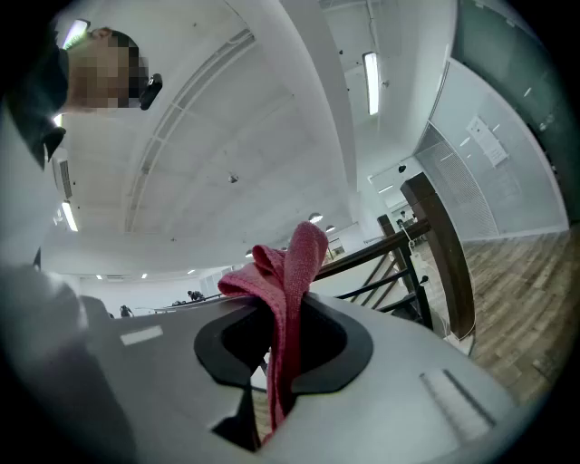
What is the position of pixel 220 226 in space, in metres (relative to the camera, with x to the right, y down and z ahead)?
(-2.403, -0.057, 4.504)

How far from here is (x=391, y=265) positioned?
1.565 m

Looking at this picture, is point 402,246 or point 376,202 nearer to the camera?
point 402,246

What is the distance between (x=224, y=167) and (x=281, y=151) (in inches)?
50.24

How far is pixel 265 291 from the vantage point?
8.7cm

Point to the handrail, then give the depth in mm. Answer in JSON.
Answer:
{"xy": [381, 249], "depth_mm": 643}

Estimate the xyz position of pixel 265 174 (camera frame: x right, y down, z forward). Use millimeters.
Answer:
(-570, -1317, 3220)

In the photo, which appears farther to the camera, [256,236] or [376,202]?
[256,236]

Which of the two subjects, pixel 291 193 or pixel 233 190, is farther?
pixel 291 193

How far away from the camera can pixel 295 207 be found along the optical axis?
16.922ft

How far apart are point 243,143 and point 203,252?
418.8 cm

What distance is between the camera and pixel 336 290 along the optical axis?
6.271 feet

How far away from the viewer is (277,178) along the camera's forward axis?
11.525 feet

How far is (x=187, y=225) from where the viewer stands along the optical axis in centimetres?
370.3

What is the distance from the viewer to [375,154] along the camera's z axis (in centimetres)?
263.1

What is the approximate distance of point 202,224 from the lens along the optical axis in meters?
4.007

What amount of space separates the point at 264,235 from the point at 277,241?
1.492 meters

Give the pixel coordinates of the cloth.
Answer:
(285, 300)

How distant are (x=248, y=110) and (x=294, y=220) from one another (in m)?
4.614
